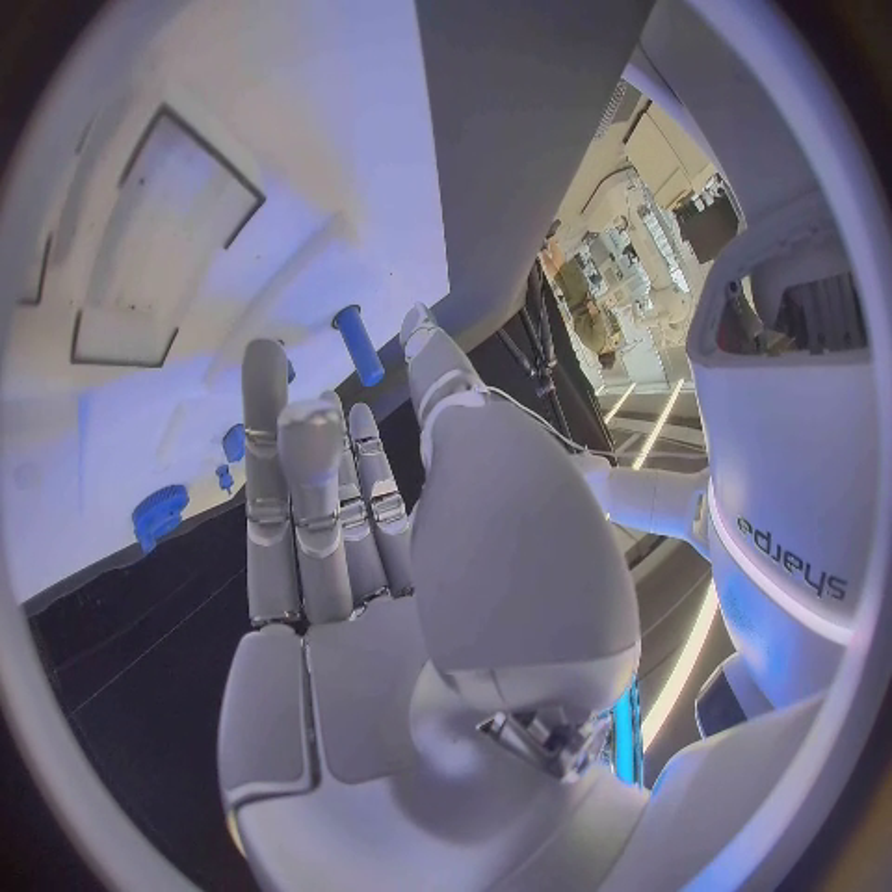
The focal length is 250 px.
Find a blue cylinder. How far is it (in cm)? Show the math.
Pixel: (370, 370)
Edge pixels: (343, 308), (374, 384)
Size in pixels = sqrt((374 - 343)^2 + (384 - 308)^2) = 82 px
Physical size: about 4.5 cm
Depth = focal length * physical size / size in pixels = 250 * 4.5 / 82 = 13.7 cm
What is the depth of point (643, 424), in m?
3.456
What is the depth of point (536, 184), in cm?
14.6
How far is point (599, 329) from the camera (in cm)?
245.3
